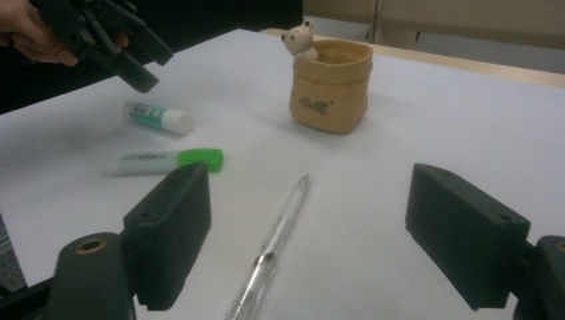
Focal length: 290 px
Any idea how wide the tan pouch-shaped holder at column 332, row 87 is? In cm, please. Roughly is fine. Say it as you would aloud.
seven centimetres
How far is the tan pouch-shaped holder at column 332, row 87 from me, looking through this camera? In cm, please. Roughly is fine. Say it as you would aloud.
twenty-seven centimetres
